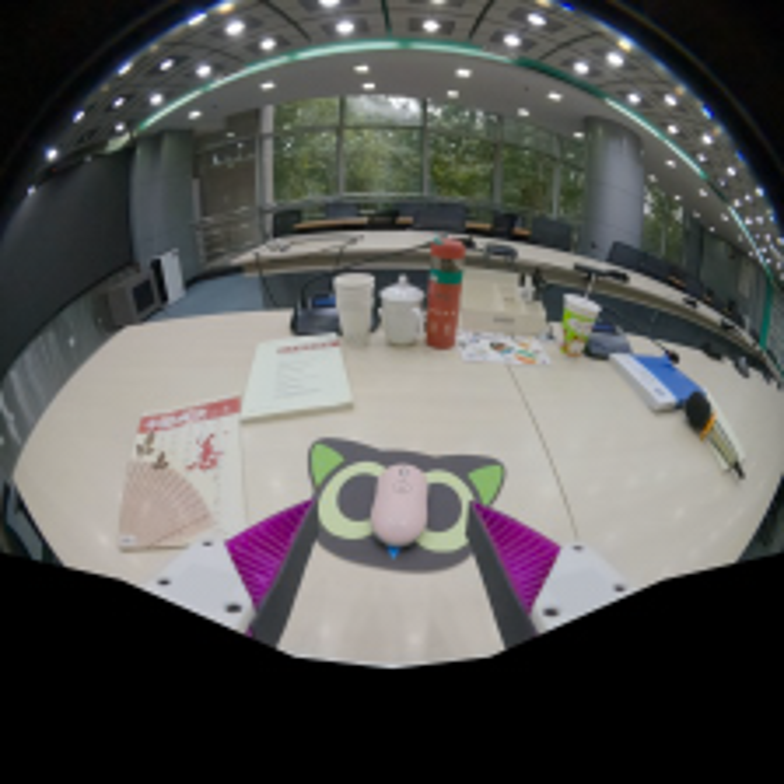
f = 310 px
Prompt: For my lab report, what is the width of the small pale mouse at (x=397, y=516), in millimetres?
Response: around 50 millimetres

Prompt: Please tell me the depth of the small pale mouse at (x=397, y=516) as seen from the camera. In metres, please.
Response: around 0.283 metres

